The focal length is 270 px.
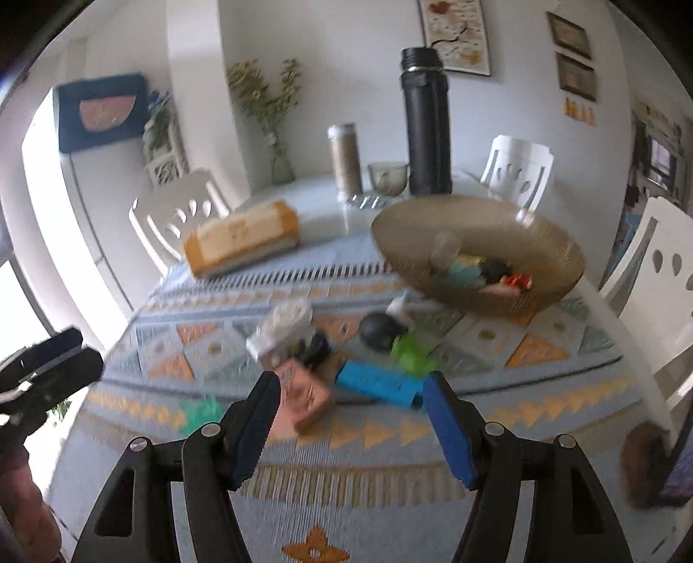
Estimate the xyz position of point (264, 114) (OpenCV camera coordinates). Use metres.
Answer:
(-0.308, -0.703, 0.752)

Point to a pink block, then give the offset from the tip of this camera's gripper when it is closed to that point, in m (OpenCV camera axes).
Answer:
(306, 399), offset (-0.034, 0.033, 0.065)

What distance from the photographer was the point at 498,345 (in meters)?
0.231

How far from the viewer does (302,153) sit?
0.889 meters

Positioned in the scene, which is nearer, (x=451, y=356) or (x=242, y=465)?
(x=242, y=465)

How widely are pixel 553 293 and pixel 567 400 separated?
0.097 m

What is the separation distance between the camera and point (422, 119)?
453 mm

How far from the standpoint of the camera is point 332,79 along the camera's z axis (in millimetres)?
696

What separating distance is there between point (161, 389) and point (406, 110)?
67.8cm

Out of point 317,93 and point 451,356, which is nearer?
point 451,356

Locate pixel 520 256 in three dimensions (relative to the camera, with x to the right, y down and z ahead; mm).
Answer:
(243, -73, 317)

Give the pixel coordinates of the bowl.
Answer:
(477, 256)

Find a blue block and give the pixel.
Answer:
[377,383]

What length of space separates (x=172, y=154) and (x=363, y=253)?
2.934 feet

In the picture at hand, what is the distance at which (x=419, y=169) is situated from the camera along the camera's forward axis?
0.542m

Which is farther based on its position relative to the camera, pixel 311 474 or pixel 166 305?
pixel 166 305

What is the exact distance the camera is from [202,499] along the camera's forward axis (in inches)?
1.75

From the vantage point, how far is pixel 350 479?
15.9 centimetres

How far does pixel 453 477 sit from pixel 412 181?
61.2cm

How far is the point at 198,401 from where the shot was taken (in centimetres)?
22.0
